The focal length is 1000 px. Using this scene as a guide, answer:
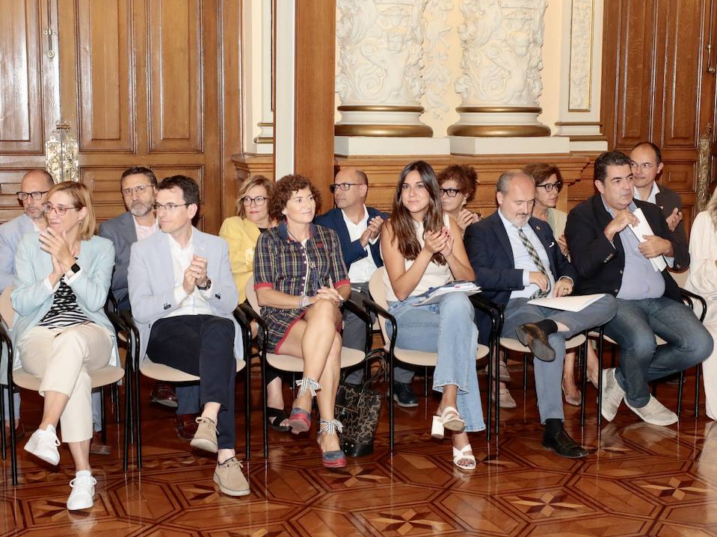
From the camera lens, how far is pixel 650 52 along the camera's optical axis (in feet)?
25.3

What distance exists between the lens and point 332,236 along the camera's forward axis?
4.68 meters

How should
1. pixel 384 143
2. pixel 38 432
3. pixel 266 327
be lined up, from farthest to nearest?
pixel 384 143
pixel 266 327
pixel 38 432

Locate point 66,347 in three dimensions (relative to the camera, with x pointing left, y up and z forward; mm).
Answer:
(1163, -315, 3945)

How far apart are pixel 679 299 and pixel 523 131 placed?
176 cm

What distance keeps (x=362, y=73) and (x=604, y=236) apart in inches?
73.7

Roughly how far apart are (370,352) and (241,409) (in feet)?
2.95

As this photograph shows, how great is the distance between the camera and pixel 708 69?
7.87m

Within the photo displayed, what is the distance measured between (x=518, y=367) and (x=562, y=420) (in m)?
1.58

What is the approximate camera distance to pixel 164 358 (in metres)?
4.31

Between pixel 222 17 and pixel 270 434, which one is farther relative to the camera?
pixel 222 17

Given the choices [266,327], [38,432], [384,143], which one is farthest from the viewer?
[384,143]

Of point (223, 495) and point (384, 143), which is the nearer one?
point (223, 495)

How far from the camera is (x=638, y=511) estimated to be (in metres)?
3.98

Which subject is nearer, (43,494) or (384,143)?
(43,494)

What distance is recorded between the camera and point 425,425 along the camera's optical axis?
5028 mm

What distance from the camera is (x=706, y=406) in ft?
17.2

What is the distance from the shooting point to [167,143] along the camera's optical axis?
21.4ft

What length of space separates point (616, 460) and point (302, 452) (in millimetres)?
1412

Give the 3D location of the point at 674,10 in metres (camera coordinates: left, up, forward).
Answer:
(-2.42, 1.97, 7.71)

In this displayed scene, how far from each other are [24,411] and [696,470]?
3.27m

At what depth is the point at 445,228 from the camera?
4697mm

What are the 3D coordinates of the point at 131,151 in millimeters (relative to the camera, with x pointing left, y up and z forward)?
(1474, 763, 6438)
